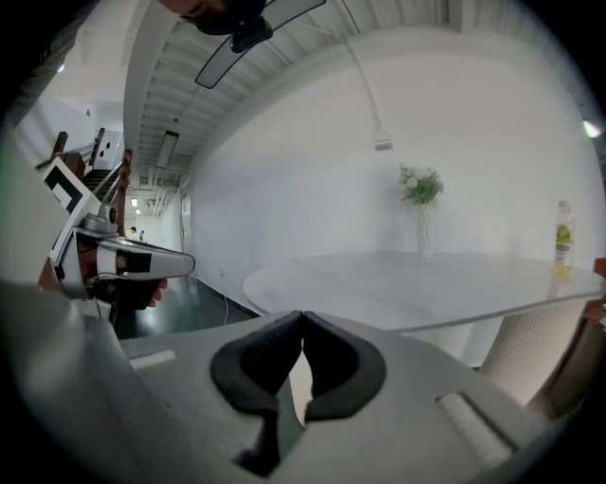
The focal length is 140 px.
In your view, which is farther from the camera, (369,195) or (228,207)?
(228,207)

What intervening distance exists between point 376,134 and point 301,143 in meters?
0.485

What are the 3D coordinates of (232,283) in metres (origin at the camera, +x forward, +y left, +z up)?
(1.453, 0.767, -0.457)

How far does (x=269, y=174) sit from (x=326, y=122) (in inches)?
21.28

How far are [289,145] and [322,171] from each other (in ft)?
1.194

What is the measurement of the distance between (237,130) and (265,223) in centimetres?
120.5

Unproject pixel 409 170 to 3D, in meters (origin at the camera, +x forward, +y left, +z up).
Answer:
(0.410, -0.379, 0.254)

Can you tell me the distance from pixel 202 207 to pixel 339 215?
205.7cm

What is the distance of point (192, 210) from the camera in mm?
2167

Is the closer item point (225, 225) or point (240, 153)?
point (240, 153)

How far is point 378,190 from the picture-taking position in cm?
62.0

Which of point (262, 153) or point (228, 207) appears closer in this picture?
point (262, 153)

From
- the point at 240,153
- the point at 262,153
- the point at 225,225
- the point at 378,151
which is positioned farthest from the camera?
the point at 225,225

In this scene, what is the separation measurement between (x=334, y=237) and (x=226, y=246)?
1221mm

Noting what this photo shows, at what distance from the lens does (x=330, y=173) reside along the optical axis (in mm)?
752

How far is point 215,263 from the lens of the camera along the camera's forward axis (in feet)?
5.481

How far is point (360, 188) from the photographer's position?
0.667 metres

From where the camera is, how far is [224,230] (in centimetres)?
145.8

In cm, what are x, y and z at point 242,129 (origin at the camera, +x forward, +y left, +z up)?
(122.2, 64.7, 119.4)

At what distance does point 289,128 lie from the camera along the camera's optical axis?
2.906 ft

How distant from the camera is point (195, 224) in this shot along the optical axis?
207.2 cm

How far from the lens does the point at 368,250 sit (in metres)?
0.670

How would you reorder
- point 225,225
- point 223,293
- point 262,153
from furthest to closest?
point 223,293 > point 225,225 > point 262,153
